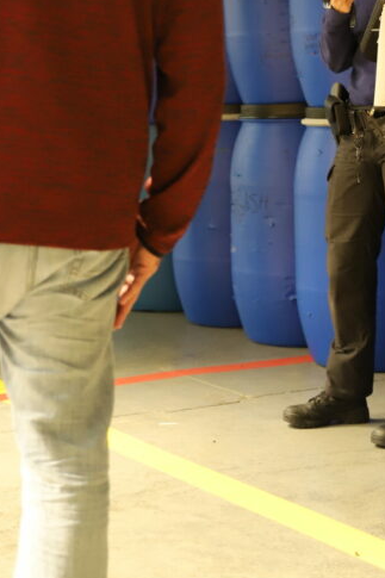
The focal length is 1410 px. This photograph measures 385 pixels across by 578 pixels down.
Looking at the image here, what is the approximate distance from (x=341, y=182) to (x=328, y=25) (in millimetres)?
467

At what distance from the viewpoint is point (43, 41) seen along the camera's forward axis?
1841mm

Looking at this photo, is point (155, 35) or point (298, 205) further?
point (298, 205)

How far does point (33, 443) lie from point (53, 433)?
0.04m

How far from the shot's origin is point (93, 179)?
75.4 inches

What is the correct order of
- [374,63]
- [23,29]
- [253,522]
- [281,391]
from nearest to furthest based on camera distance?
[23,29]
[253,522]
[374,63]
[281,391]

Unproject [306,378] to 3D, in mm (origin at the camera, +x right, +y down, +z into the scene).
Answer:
(402, 314, 5025)

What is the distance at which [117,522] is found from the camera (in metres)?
3.35

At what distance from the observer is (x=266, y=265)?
5535 mm

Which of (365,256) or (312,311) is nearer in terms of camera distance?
(365,256)

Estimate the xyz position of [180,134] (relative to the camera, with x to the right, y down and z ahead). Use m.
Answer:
(-0.02, -0.22, 2.04)

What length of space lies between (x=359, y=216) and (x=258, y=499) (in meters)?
1.04

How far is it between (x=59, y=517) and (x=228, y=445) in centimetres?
208

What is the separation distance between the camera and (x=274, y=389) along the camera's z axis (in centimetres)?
484

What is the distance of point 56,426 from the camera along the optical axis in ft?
6.57

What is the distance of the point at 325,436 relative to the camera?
4.18 metres

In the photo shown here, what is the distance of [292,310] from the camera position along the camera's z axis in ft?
18.2

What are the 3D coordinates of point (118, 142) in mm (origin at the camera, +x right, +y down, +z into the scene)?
(-102, -202, 1939)

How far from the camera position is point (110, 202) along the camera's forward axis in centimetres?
194

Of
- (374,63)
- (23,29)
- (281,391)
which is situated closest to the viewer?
(23,29)

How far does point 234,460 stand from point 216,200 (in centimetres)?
212

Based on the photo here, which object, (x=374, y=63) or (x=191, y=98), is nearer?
(x=191, y=98)

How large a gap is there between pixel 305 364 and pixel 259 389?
1.62ft
